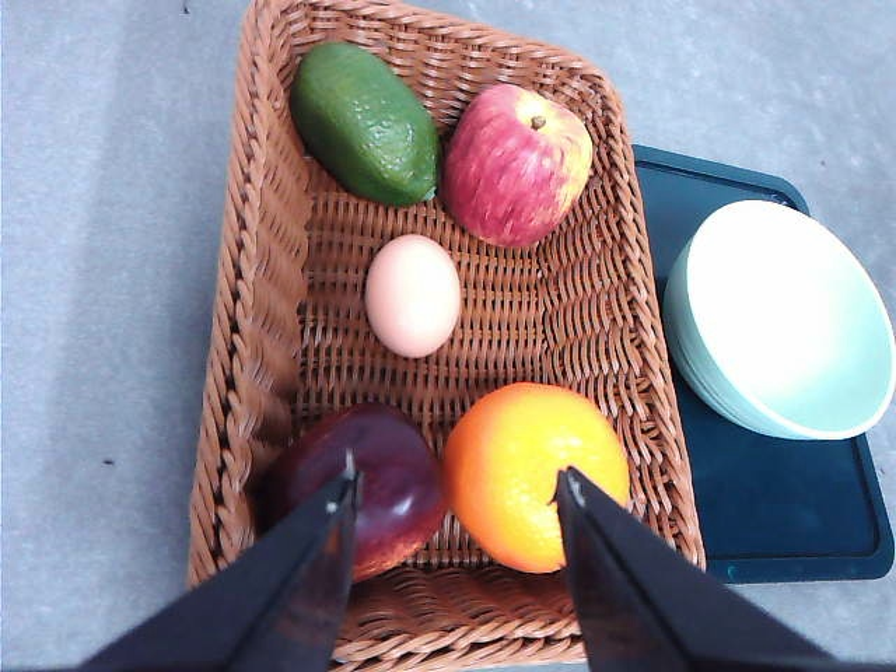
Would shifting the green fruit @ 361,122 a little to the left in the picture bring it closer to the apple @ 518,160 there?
no
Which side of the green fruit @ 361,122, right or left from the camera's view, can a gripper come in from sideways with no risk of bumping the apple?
left
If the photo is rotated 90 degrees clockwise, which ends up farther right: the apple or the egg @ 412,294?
the apple
